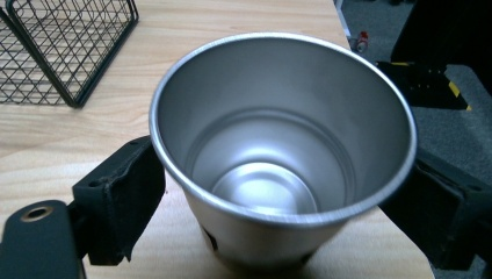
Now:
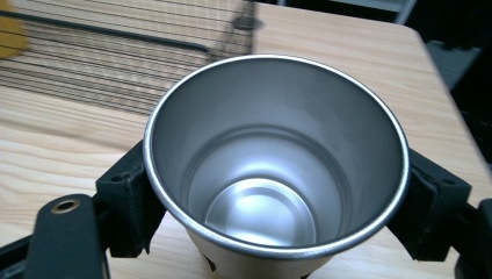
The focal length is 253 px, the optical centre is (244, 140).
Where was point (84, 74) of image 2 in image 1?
out of view
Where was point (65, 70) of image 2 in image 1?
out of view
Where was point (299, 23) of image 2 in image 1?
out of view
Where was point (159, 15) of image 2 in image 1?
out of view
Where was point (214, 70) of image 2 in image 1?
moved
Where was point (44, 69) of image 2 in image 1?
out of view
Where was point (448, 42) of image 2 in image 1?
out of view
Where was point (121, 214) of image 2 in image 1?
on the gripper
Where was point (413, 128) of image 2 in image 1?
hidden
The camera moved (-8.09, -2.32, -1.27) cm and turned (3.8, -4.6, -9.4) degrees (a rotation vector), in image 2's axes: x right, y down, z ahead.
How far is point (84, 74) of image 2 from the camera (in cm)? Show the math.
In image 1: out of view, so can't triangulate
Depth by eye ~ 26.0 cm
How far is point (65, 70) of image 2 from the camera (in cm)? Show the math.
In image 1: out of view, so can't triangulate
Depth by eye ~ 26.3 cm
